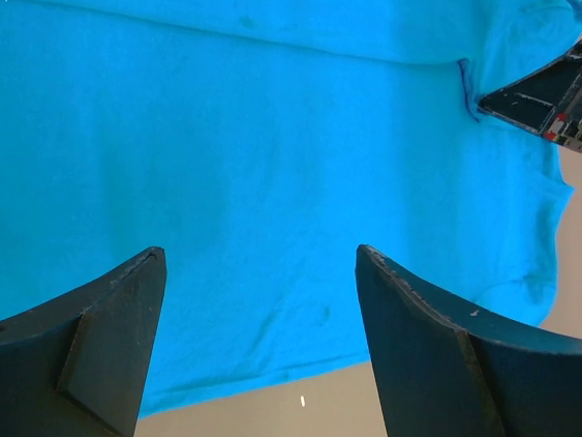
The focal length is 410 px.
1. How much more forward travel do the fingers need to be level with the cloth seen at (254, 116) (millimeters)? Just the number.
135
